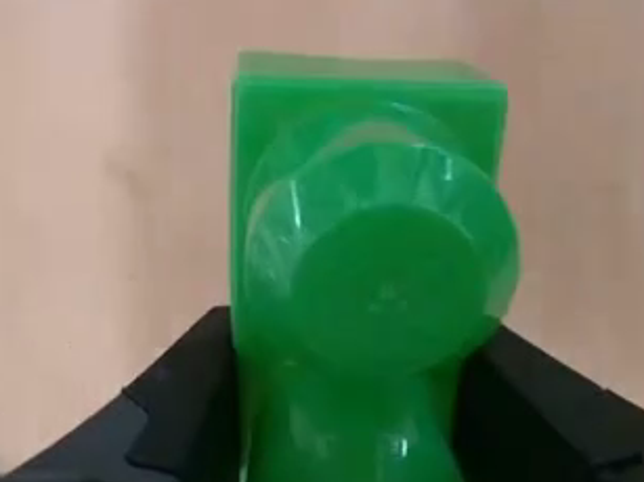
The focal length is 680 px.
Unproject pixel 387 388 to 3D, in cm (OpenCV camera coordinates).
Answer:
(0.7, 1.7, 8.1)

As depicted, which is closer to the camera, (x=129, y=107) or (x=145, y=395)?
(x=145, y=395)

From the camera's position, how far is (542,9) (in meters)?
0.150

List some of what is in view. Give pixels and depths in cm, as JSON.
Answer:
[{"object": "round stud", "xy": [384, 281], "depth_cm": 7.3}, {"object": "green block", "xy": [370, 319], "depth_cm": 7.5}]

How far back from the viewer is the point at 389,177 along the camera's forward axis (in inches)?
2.82

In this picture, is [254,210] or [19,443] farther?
[19,443]

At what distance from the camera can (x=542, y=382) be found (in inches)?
3.07

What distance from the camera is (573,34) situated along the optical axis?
150mm

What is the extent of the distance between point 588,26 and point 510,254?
94 millimetres

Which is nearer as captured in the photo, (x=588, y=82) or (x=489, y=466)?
(x=489, y=466)

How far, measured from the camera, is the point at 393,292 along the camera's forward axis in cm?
7.4

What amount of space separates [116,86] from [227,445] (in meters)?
0.106

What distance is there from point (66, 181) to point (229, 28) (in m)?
0.055

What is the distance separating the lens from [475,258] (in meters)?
0.073

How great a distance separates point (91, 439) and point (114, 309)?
10.6 centimetres

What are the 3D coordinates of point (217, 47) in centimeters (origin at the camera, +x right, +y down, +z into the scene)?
(-2.5, -4.5, 15.7)

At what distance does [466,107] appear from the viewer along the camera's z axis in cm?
8.7

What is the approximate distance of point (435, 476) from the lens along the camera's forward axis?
8.2 centimetres
